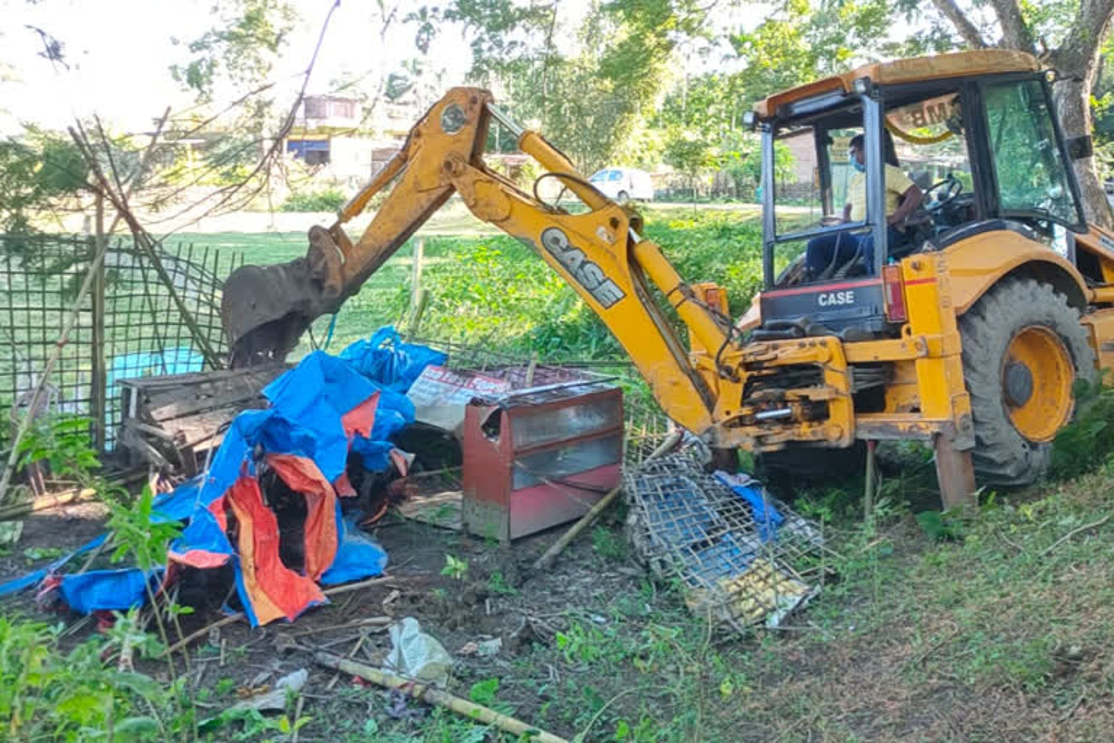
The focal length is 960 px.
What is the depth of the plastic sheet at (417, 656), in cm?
411.7
